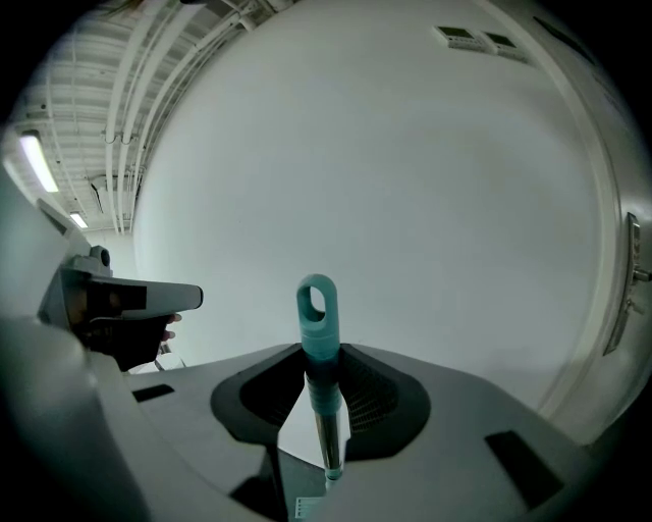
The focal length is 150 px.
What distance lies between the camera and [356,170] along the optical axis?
0.200 meters

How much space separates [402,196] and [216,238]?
0.428 metres

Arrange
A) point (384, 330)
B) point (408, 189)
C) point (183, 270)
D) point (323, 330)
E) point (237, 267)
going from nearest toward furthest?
1. point (323, 330)
2. point (408, 189)
3. point (384, 330)
4. point (237, 267)
5. point (183, 270)

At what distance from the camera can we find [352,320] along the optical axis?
0.232 meters

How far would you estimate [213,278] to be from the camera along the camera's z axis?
38.6 cm

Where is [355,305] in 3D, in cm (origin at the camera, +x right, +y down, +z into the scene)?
(4.5, 6.5, 22.8)

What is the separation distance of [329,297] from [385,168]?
0.635ft

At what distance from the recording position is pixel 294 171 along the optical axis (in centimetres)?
24.0

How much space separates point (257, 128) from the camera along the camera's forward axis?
0.262 meters

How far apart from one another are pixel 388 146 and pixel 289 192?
0.171 metres

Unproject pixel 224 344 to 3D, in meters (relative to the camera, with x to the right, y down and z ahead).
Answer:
(-0.329, 0.266, 0.417)

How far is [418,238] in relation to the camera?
0.181 meters

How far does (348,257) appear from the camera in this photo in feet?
0.729

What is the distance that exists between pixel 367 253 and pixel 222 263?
1.172 feet

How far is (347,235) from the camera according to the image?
218 millimetres

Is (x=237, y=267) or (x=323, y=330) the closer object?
(x=323, y=330)

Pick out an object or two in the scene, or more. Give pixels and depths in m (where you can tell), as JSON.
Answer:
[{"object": "wall", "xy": [406, 153], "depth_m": 0.168}, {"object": "mop handle", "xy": [317, 307]}]

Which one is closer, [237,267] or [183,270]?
[237,267]
